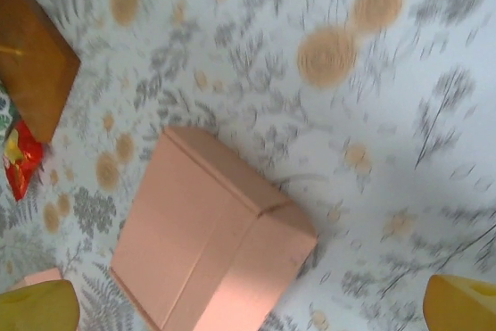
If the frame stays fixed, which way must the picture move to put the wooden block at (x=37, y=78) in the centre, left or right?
Right.

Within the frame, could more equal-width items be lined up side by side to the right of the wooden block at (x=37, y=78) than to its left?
Yes.

